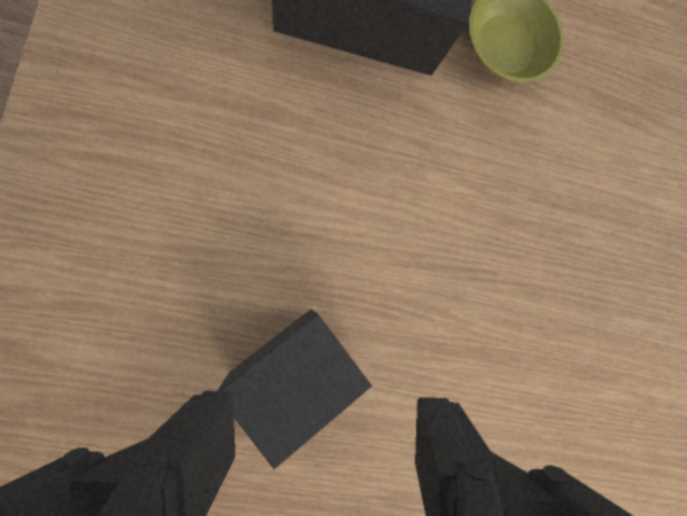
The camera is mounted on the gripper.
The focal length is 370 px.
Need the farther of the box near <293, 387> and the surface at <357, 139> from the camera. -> It's the surface at <357, 139>.
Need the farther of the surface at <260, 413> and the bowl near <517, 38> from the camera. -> It's the bowl near <517, 38>.
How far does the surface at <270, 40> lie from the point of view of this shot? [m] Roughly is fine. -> I'd say 0.25 metres.
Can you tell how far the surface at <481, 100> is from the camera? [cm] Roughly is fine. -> About 27 centimetres.
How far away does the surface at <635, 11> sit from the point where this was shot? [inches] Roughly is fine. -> Roughly 12 inches from the viewpoint.
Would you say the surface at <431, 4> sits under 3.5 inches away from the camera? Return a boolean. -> false
